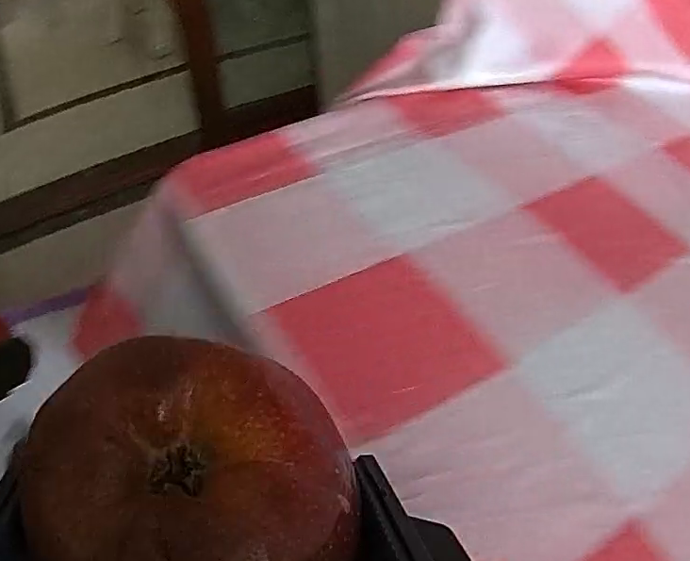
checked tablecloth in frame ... true
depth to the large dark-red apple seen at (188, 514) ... 8.1 cm
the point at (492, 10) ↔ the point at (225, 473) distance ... 27.7 cm
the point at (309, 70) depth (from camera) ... 161.3 cm
